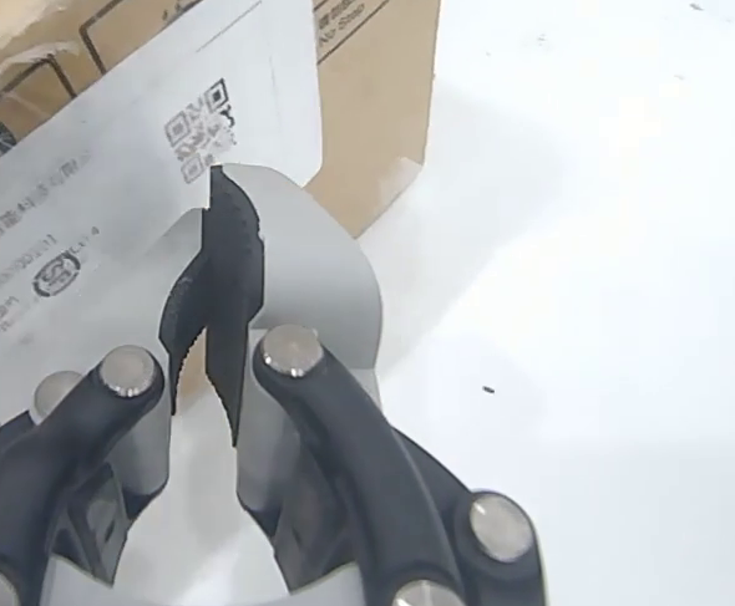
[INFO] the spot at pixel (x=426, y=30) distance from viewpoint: 17.4cm
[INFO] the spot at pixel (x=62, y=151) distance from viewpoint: 9.4cm
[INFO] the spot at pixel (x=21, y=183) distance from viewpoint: 9.2cm
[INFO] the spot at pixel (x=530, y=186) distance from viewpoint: 23.8cm
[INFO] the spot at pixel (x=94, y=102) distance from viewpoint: 9.4cm
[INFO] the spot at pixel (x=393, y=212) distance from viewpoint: 23.4cm
